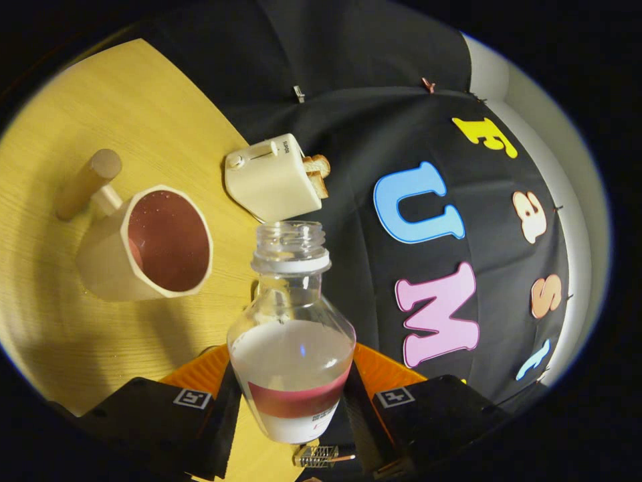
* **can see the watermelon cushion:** no
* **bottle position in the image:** <290, 347>
